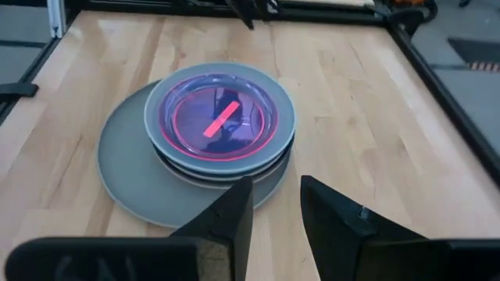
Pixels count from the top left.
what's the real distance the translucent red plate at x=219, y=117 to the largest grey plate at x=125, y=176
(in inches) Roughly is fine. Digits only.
5
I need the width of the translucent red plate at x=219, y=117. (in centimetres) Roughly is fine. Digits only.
15
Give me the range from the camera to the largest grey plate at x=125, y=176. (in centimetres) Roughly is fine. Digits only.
31
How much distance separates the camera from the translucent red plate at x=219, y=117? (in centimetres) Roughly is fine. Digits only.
33
